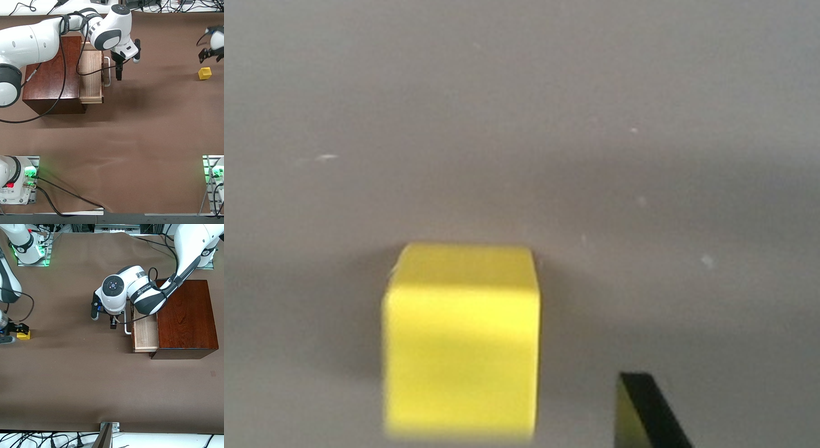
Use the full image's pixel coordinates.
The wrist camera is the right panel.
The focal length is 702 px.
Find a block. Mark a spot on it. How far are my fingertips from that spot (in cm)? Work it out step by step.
Where the fingertips would meet: at (417, 389), depth ≈ 16.4 cm
Block: at (461, 340), depth ≈ 22.3 cm
Forward = object depth - fingertip depth = 22.3 - 16.4 = 5.9 cm
Right of the fingertips ≈ 1.0 cm
Down from the fingertips ≈ 0.6 cm
Distance = sqrt(forward^2 + right^2 + down^2) = sqrt(5.9^2 + 1.0^2 + 0.6^2) = 6.0 cm
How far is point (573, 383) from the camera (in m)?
0.276
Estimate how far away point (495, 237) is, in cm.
26.8
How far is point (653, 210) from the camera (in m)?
0.263
